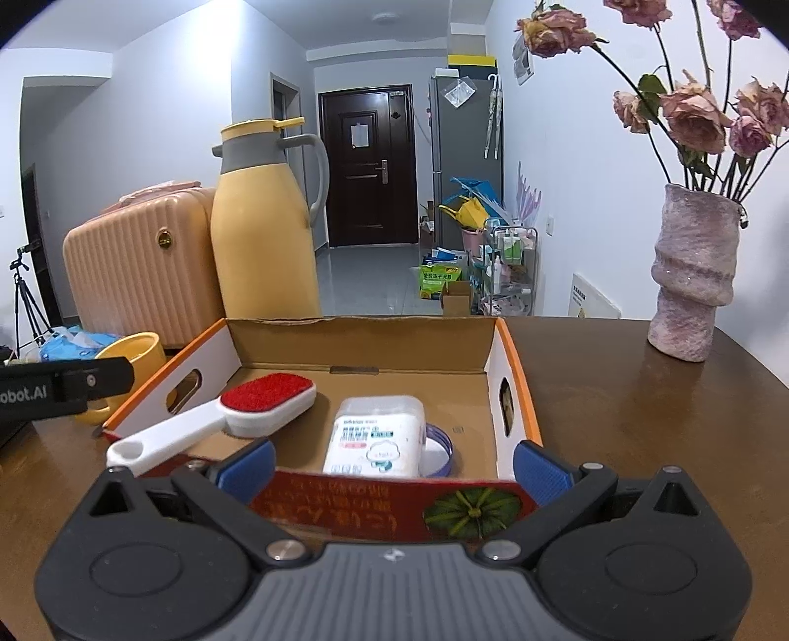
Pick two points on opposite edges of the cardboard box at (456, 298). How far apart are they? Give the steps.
True span ≈ 18.0 cm
Edges: (441, 298), (472, 298)
Span in pixels = 472 - 441 = 31 px
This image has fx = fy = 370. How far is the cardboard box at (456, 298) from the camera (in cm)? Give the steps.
Depth = focal length * true span / span in pixels = 370 * 18.0 / 31 = 214.8 cm
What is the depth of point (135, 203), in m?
0.442
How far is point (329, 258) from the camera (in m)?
4.133
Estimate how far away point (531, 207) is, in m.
1.872
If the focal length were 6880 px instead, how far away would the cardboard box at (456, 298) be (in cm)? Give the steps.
Depth = focal length * true span / span in pixels = 6880 * 18.0 / 31 = 3994.8 cm
